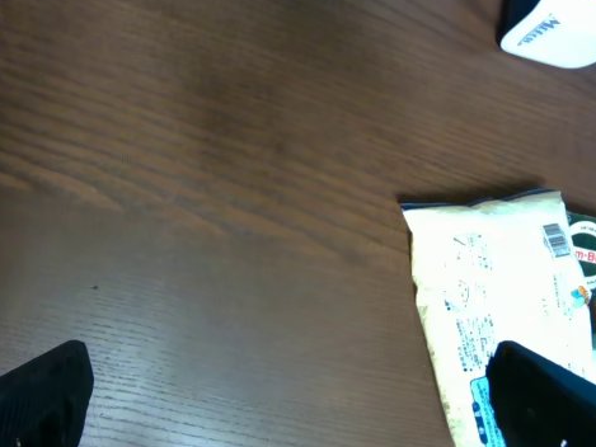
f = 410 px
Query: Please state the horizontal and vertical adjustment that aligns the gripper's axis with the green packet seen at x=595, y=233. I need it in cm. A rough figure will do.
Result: Move the gripper 25 centimeters to the right and 8 centimeters down.
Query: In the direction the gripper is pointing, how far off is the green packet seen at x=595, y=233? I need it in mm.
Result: About 224 millimeters, forward only.
